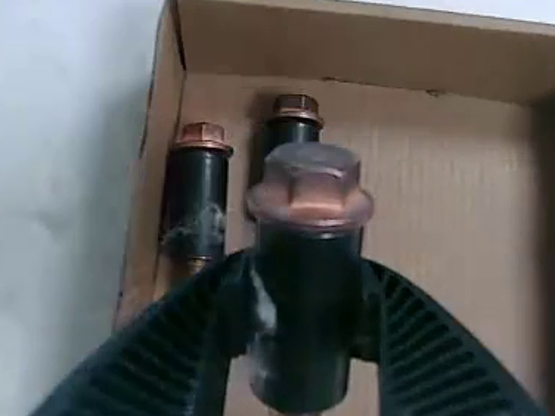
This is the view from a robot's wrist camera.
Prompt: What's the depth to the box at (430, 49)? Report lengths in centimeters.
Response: 22.0

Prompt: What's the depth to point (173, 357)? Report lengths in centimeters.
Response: 10.2

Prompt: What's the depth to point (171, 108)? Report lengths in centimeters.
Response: 22.5

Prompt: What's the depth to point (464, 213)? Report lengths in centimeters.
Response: 24.0

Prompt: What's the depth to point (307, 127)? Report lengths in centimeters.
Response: 22.7

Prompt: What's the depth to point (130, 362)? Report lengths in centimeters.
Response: 10.0

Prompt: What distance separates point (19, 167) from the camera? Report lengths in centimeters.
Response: 23.6

